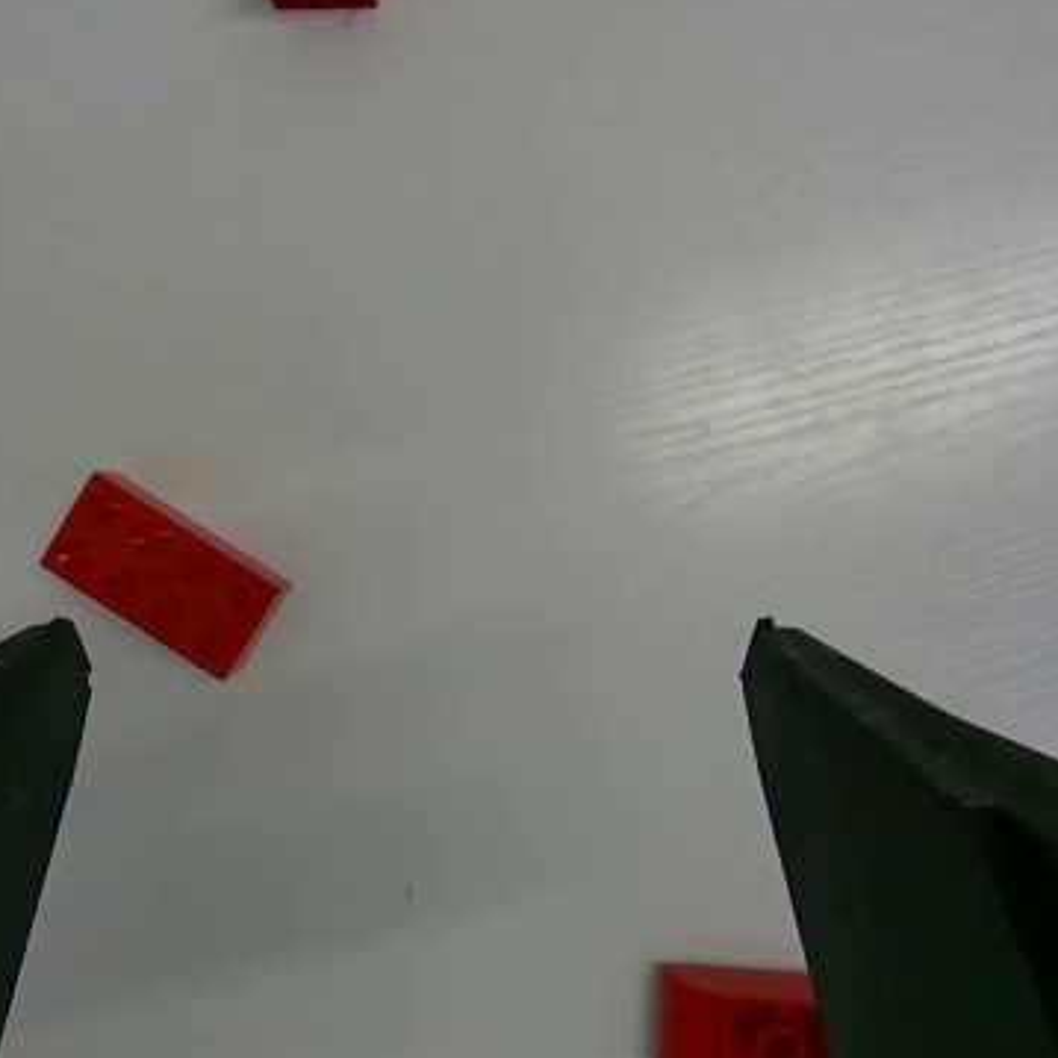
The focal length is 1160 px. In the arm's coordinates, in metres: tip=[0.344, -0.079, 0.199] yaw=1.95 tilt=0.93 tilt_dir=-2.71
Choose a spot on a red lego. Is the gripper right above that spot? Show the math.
Red lego: pixel (128, 549)
Going straight down, the gripper lands at: (476, 607)
Error right in the image ≈ -0.098 m
Error up in the image ≈ 0.017 m
Image right, in the arm's axes = (cos(yaw), sin(yaw)) = (cos(1.95), sin(1.95)) = (-0.370, 0.929)
Image up, in the arm's axes = (-sin(yaw), cos(yaw)) = (-0.929, -0.370)
Move = error right * image right + error up * image up = -0.098 * (-0.370, 0.929) + 0.017 * (-0.929, -0.370) = (0.020, -0.097) m
Target = tip + move = (0.344, -0.079) + (0.020, -0.097) = (0.364, -0.176) m
Length of the move = sqrt(0.020^2 + (-0.097)^2) = 0.099 m
Lined up (within 0.02 m)? 0.099 >= 0.02, so no
